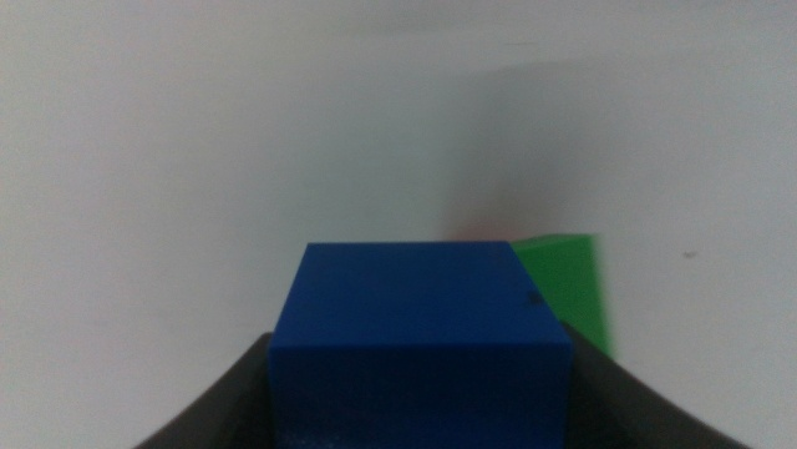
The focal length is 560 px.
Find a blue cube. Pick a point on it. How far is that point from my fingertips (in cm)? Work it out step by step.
Where the fingertips would meet: at (416, 371), depth ≈ 11.9 cm
Blue cube: at (421, 349), depth ≈ 10.1 cm
Ahead = object depth - fingertip depth = 10.1 - 11.9 = -1.8 cm
Right of the fingertips ≈ 0.0 cm
Down from the fingertips ≈ -0.9 cm
Total distance = √(ahead² + right² + down²) = √((-1.8)² + 0.0² + (-0.9)²) = 2.0 cm
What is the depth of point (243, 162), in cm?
30.5
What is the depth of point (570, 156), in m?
0.320
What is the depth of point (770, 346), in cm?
32.9
